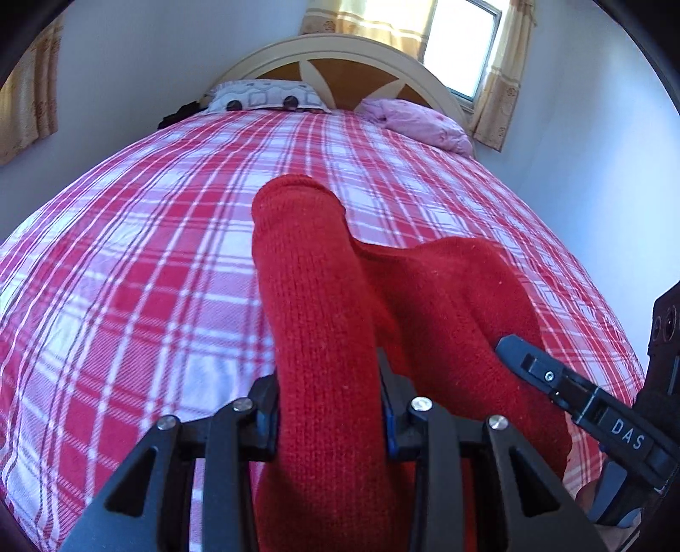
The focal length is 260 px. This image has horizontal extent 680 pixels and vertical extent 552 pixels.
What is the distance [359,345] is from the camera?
8.9 cm

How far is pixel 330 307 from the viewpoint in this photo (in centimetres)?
9.5

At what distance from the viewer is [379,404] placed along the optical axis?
7.8 centimetres

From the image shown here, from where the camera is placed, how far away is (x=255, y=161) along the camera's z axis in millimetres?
445

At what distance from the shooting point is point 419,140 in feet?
3.372

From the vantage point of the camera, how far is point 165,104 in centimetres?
115.8

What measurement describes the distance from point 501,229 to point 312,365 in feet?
1.850

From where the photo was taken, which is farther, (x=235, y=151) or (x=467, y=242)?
(x=235, y=151)

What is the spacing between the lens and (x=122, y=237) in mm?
241

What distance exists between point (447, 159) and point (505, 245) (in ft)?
2.101

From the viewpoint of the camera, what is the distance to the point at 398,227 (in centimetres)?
36.4

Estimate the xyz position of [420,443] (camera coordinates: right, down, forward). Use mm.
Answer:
(27, 47, 66)

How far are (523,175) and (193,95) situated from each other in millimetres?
2551

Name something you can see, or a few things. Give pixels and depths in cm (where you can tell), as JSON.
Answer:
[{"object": "headboard", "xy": [340, 55]}, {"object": "red knit", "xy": [323, 340], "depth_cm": 8.7}]

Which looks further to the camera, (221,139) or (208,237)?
(221,139)

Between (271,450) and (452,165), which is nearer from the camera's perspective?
(271,450)

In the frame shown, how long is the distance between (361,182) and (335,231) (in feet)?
1.217

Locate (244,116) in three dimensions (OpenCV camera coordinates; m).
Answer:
(-0.343, -0.677, 0.812)
